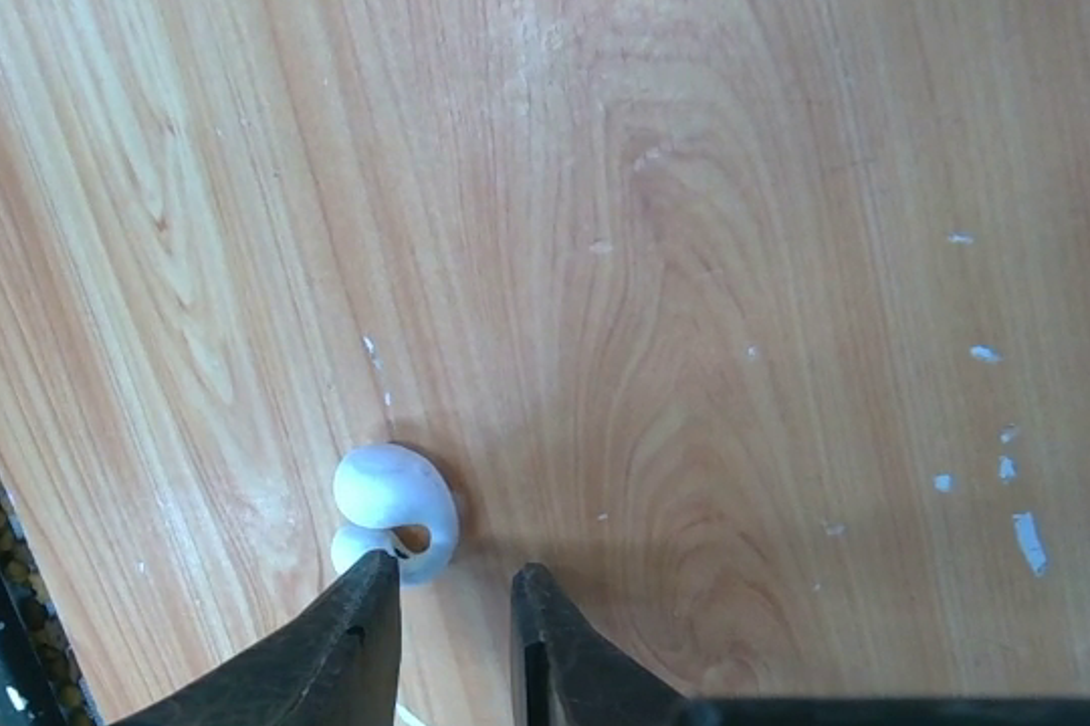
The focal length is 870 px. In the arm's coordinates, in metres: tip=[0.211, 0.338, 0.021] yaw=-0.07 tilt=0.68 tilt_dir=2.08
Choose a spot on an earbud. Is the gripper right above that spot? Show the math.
Earbud: pixel (396, 511)
Going straight down, the gripper lands at: (472, 556)
Gap right in the image ~ -0.011 m
Gap up in the image ~ 0.010 m
Image right, in the arm's axes = (cos(yaw), sin(yaw)) = (cos(-0.07), sin(-0.07)) = (0.998, -0.070)
Image up, in the arm's axes = (-sin(yaw), cos(yaw)) = (0.070, 0.998)
Move = gap right * image right + gap up * image up = -0.011 * (0.998, -0.070) + 0.010 * (0.070, 0.998) = (-0.010, 0.011) m
Goal = tip + move = (0.211, 0.338) + (-0.010, 0.011) = (0.201, 0.349) m
Length of the move = sqrt((-0.010)**2 + 0.011**2) = 0.015 m
Lined up (within 0.02 m)? 0.015 < 0.02, so yes
